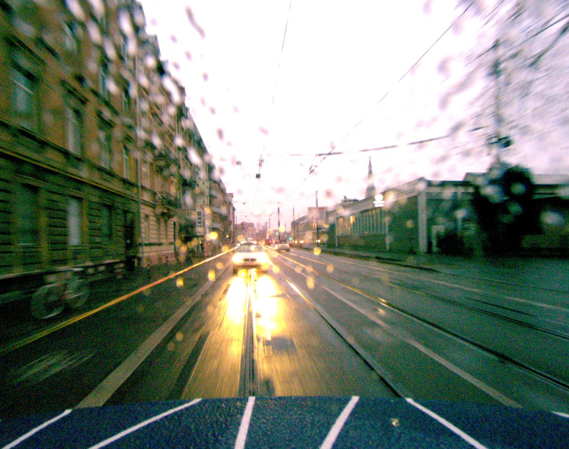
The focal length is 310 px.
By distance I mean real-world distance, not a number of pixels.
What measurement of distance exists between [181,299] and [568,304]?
9.49 meters

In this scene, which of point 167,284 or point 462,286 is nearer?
point 462,286

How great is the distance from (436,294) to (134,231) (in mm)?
15667

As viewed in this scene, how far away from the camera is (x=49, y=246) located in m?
9.46

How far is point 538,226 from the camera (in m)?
21.1

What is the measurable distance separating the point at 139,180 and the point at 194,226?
12.4 m

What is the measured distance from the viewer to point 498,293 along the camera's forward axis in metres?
8.88

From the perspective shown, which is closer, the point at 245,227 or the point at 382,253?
the point at 382,253

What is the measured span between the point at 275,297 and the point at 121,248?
10.4m

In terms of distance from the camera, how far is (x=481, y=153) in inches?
403

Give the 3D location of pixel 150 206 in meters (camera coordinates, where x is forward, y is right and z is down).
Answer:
(19.73, -9.07, -1.19)

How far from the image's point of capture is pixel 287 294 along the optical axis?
29.9 ft

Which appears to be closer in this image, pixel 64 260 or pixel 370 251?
pixel 64 260

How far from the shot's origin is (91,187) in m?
12.2

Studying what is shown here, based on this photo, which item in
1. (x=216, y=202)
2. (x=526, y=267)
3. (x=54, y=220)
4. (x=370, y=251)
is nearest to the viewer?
(x=54, y=220)

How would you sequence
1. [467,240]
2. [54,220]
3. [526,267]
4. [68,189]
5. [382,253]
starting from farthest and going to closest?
[382,253]
[467,240]
[526,267]
[68,189]
[54,220]

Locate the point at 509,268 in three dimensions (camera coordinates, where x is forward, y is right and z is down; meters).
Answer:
(13.75, 9.23, 1.87)

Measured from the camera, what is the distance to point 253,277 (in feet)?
47.7

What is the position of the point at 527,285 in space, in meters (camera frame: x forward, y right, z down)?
(9.94, 7.19, 1.88)

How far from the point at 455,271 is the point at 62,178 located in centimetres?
1579

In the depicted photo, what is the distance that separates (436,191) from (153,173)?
21301 millimetres

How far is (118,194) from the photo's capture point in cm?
1475

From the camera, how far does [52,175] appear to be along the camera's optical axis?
9777 millimetres
